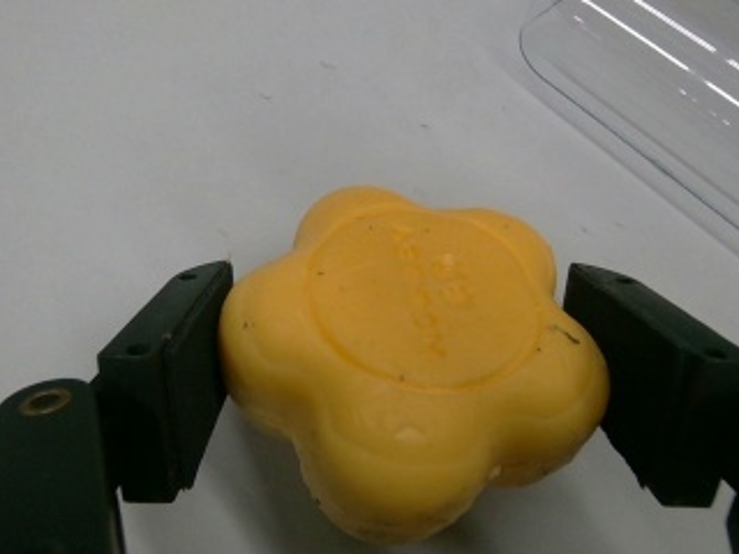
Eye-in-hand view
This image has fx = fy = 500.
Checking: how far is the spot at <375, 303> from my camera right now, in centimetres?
7 centimetres from the camera.
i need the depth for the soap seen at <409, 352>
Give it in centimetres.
Maybe 7 centimetres.
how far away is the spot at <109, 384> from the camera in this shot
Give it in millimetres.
I'd estimate 64 millimetres.
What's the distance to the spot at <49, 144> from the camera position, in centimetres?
About 13 centimetres.
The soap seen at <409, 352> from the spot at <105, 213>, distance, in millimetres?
My estimate is 96 millimetres.
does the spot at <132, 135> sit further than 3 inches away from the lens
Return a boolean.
true
